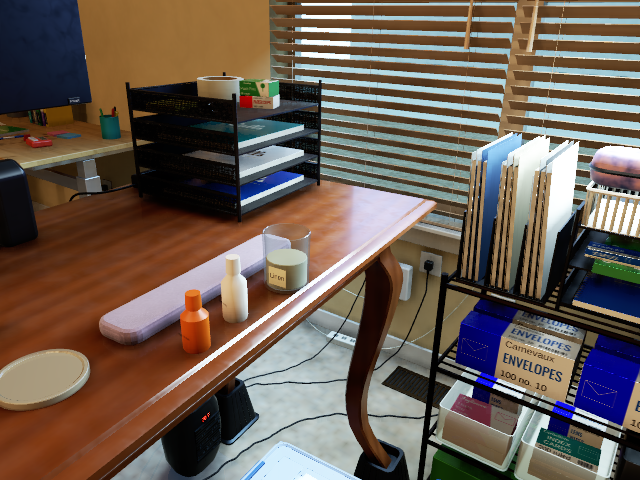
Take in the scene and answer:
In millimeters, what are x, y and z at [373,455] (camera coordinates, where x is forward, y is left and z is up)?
(1451, -147, -594)

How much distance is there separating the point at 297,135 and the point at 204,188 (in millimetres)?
246

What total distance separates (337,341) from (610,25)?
1474 millimetres

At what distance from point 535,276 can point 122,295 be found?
0.783 meters

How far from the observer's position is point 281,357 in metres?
2.150

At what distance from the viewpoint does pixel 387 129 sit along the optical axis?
1.894m

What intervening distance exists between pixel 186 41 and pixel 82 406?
2.101 meters

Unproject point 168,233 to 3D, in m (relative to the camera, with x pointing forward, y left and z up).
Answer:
(0.988, 0.284, 0.012)

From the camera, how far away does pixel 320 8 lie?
1900 millimetres

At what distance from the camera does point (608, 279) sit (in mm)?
1097

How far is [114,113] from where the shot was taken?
2.452 m

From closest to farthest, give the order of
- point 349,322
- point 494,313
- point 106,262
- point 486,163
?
point 106,262 < point 486,163 < point 494,313 < point 349,322

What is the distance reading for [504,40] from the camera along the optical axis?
1.568 meters

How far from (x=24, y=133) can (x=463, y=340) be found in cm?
234.6

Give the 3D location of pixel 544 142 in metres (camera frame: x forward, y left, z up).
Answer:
(1.146, -0.489, 0.212)

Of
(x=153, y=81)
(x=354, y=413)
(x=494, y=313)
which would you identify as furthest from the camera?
(x=153, y=81)

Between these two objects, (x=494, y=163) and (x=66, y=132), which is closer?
(x=494, y=163)

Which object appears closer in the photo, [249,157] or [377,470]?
[249,157]

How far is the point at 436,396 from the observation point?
1941mm

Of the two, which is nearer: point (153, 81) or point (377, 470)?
point (377, 470)

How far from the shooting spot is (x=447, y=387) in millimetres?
1984

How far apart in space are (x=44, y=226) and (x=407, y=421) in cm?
133.1

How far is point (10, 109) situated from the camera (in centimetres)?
85.8
